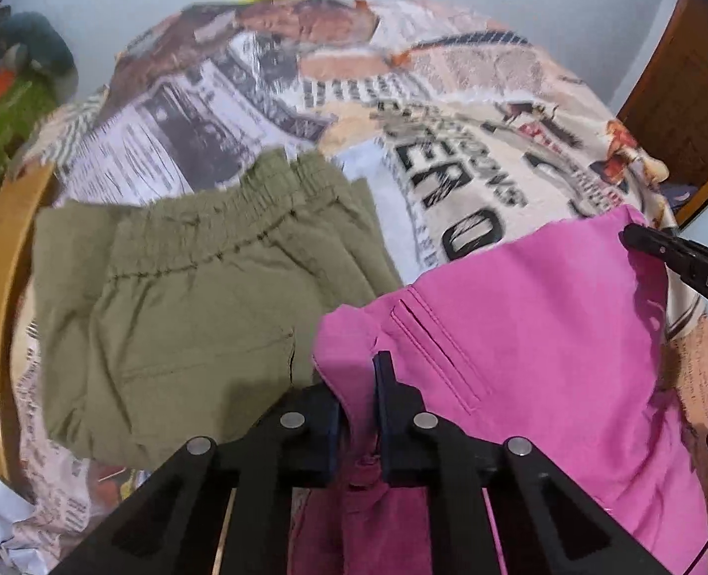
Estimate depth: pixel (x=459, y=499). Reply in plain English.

Pixel (x=459, y=499) is at a depth of 50 millimeters.

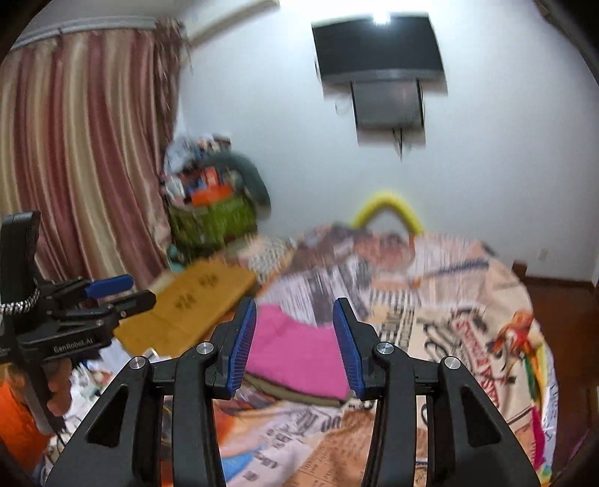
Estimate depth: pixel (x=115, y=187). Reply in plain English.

Pixel (x=115, y=187) is at a depth of 1244 millimeters.

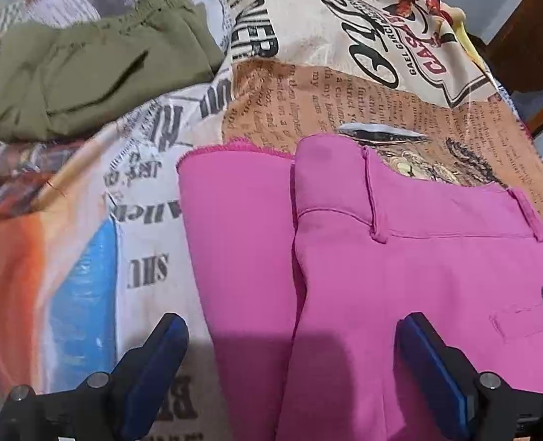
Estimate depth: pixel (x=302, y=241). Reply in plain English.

Pixel (x=302, y=241) is at a depth of 115 millimeters.

